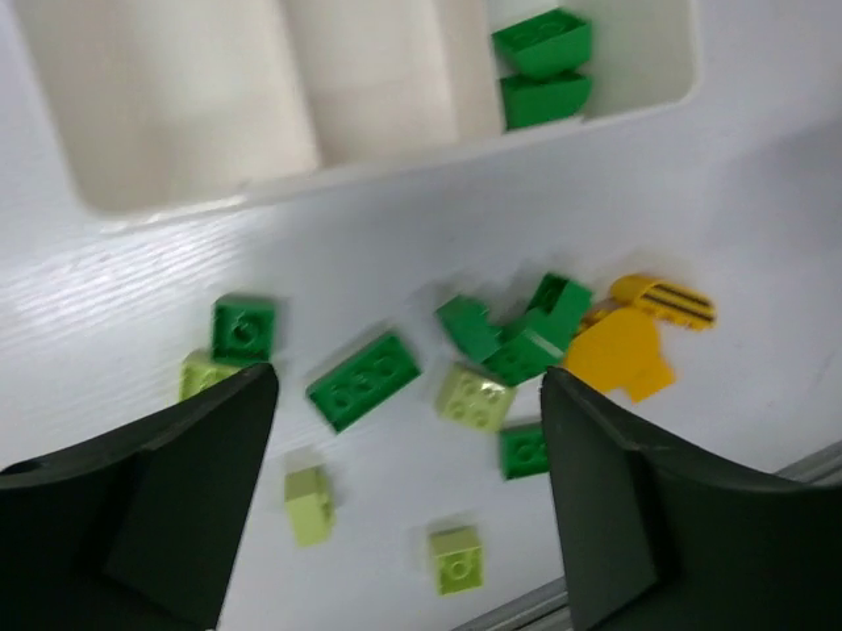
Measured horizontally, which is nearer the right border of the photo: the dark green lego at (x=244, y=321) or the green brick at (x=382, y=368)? The green brick.
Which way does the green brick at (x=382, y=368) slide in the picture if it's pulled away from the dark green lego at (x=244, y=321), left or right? Right.
